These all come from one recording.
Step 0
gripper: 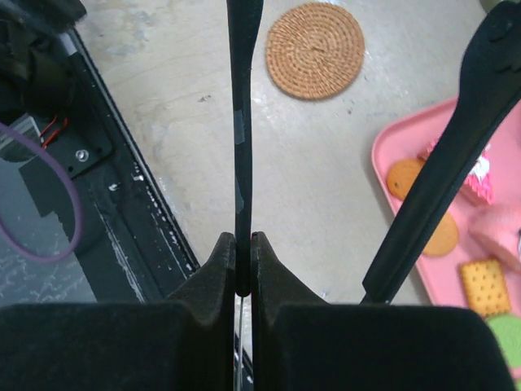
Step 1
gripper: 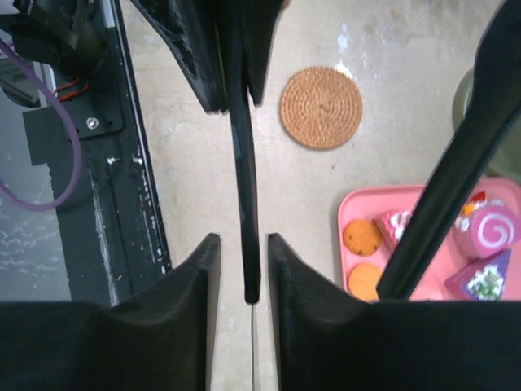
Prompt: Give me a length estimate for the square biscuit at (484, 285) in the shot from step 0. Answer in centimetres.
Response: 4.9

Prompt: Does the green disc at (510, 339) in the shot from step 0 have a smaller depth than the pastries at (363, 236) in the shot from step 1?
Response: Yep.

